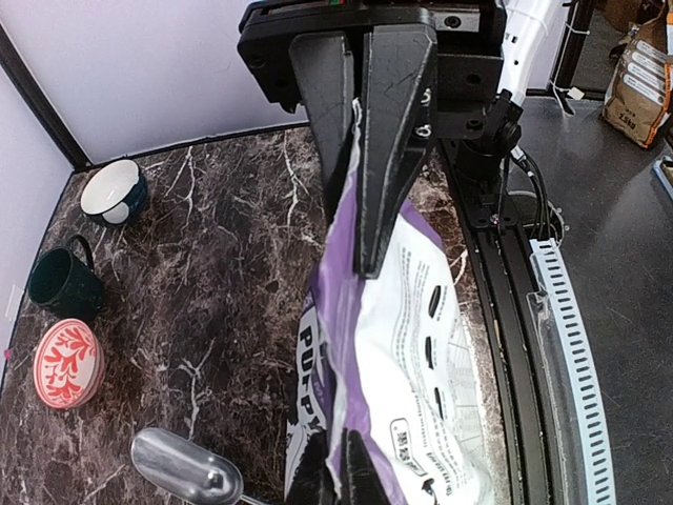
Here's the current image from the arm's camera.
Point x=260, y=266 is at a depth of 17.5 in.
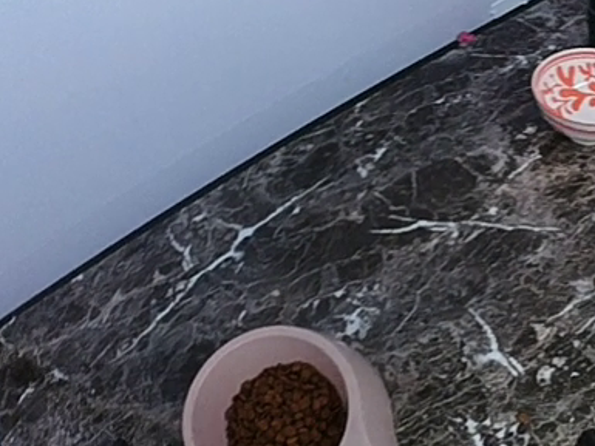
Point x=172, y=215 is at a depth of 23.3 in.
